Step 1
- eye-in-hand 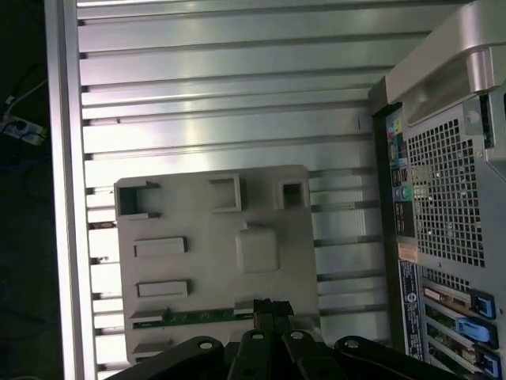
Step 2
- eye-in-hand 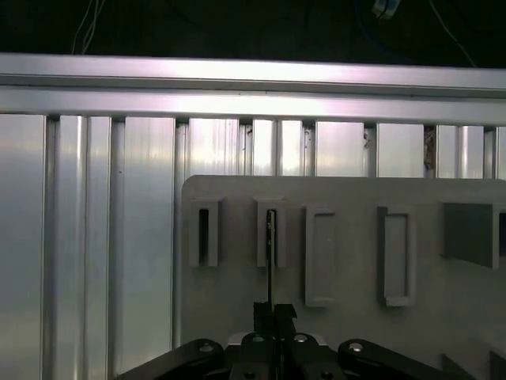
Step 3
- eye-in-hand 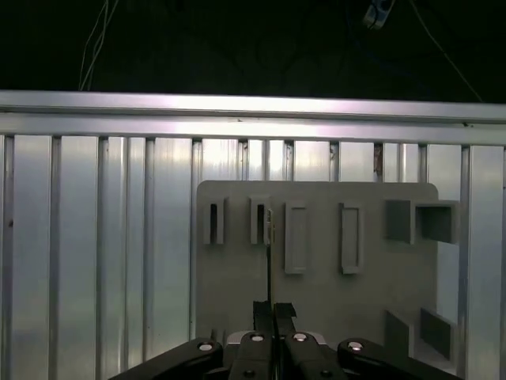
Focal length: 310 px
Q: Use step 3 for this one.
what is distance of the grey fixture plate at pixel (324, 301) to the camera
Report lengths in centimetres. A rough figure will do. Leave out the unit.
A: 27
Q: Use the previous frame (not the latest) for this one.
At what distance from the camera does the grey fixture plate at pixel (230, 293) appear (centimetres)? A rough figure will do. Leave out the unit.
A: 19
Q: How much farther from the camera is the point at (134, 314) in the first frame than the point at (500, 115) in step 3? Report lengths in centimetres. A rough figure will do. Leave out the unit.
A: 6
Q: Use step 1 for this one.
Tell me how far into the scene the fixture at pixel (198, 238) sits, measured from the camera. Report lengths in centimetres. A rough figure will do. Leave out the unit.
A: 35
